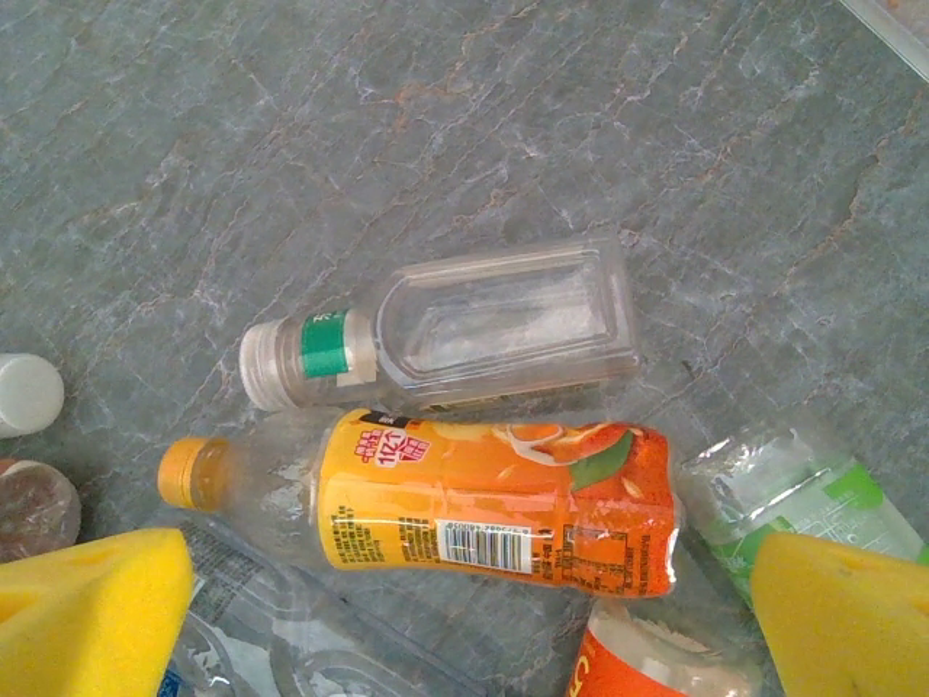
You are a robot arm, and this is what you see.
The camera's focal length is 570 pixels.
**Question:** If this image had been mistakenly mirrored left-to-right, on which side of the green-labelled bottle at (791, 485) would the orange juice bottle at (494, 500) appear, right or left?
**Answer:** right

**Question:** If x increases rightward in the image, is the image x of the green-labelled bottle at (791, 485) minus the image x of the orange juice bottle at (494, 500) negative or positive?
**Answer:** positive

